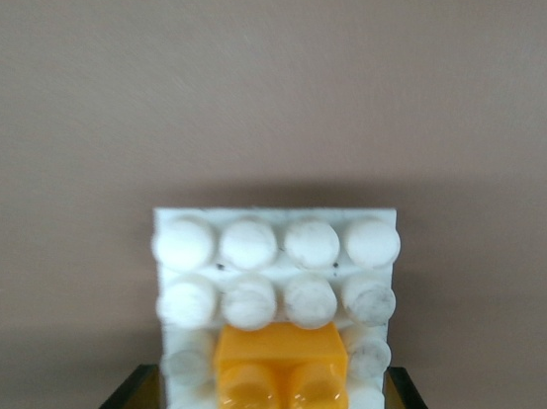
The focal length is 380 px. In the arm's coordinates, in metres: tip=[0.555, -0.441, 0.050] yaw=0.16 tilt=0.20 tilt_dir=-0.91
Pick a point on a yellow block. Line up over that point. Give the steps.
Yellow block: pixel (278, 368)
Where the gripper would land: (273, 375)
Offset right in the image ~ 0.001 m
Offset up in the image ~ 0.002 m
Image right, in the arm's axes = (cos(yaw), sin(yaw)) = (cos(0.16), sin(0.16)) = (0.987, 0.159)
Image up, in the arm's axes = (-sin(yaw), cos(yaw)) = (-0.159, 0.987)
Move = offset right * image right + offset up * image up = 0.001 * (0.987, 0.159) + 0.002 * (-0.159, 0.987) = (0.001, 0.002) m
New position = tip + move = (0.555, -0.441) + (0.001, 0.002) = (0.556, -0.439) m
Length of the move = sqrt(0.001**2 + 0.002**2) = 0.002 m
Lined up before moving (within 0.02 m)? 0.002 < 0.02, so yes
